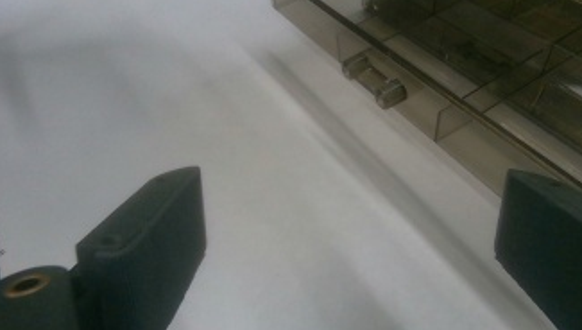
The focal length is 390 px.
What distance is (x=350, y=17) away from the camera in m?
0.291

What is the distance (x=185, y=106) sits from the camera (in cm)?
24.4

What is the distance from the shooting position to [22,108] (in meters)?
0.259

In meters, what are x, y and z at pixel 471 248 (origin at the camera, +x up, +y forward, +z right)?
(-0.036, 0.163, 0.078)

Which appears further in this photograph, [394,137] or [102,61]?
[102,61]

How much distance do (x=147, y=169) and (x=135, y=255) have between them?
15.4 centimetres

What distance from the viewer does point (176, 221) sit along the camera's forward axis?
0.276 ft

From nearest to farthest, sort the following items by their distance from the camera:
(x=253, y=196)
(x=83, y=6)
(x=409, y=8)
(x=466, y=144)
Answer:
1. (x=466, y=144)
2. (x=253, y=196)
3. (x=409, y=8)
4. (x=83, y=6)

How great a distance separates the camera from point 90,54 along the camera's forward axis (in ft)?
0.962

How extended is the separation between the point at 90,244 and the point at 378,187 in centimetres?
14.3

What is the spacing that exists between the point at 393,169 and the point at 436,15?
0.359 feet

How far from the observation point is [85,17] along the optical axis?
331 mm

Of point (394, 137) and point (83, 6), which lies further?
point (83, 6)

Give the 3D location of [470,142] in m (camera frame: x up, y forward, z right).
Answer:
(0.009, 0.152, 0.072)

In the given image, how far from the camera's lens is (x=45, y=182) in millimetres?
216

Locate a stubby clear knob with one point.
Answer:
[375,81]

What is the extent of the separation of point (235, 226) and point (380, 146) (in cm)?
8.7

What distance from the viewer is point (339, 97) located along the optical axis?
23.5 centimetres
